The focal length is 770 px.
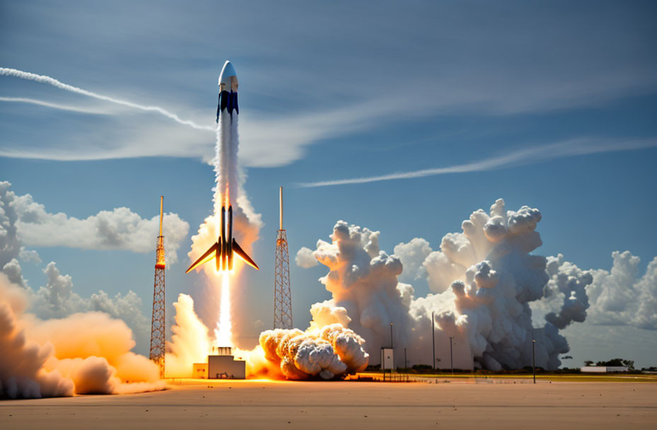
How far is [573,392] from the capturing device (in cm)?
5819

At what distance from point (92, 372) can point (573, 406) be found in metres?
33.7

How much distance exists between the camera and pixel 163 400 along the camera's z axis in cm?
4984

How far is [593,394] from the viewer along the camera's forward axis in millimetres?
55125

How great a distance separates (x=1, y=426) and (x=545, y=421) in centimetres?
2332

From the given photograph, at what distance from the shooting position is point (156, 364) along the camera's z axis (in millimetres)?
79875

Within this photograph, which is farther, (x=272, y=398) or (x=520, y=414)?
(x=272, y=398)

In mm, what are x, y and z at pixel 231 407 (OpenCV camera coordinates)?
(-5601, 11060, 44094)

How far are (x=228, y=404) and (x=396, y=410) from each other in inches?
450

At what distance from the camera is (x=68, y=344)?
66750 mm

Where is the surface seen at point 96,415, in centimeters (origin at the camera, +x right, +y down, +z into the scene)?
(-1137, 985, 3759)

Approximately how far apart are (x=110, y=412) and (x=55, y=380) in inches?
629

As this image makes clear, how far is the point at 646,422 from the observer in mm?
33656

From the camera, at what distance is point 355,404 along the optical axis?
46.0 metres

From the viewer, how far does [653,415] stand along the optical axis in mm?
37438

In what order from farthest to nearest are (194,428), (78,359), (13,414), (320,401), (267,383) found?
(267,383) > (78,359) > (320,401) > (13,414) > (194,428)

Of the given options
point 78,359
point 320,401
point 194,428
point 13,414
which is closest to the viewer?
point 194,428

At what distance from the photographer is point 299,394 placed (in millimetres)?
58062

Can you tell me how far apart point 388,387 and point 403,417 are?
3392cm

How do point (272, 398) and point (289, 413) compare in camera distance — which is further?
point (272, 398)

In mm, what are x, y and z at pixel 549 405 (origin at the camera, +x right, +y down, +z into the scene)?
(12758, 11002, 44188)

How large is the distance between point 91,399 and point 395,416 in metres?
23.1

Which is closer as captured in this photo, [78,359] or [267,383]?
[78,359]
